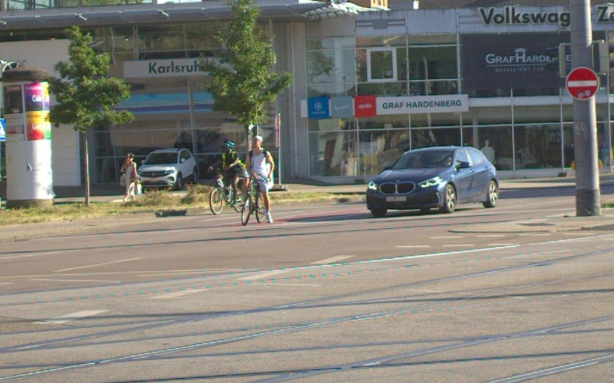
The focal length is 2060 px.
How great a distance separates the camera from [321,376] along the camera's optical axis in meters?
13.8

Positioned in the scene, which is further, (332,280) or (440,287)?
(332,280)

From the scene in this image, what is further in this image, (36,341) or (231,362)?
(36,341)

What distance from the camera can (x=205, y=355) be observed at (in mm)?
15280

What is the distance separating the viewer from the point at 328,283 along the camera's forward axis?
23161mm

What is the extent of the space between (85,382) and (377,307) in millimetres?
6010

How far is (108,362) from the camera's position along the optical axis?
1497 cm

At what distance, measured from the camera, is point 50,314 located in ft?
64.5

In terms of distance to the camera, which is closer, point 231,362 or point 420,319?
point 231,362

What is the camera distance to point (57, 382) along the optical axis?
544 inches

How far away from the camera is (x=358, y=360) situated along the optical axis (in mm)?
14492

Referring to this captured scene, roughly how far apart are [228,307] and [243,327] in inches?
89.5

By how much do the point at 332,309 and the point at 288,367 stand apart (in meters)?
5.01

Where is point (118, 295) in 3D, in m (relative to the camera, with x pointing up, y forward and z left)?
(-1.11, 22.17, 2.02)

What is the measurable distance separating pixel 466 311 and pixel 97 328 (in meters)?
3.33

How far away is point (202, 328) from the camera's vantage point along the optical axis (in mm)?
17639

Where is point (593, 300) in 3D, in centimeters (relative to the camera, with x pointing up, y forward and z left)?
(-102, 1928, -269)

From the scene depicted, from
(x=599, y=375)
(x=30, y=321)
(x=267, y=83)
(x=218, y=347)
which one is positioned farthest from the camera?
(x=267, y=83)

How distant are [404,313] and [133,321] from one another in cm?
244

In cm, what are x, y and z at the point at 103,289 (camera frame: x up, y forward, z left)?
(-110, 2343, 230)

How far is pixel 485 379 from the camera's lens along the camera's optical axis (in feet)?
42.9

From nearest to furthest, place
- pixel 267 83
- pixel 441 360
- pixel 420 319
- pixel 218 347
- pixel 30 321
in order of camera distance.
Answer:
pixel 441 360 < pixel 218 347 < pixel 420 319 < pixel 30 321 < pixel 267 83

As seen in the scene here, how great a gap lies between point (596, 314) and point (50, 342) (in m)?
4.64
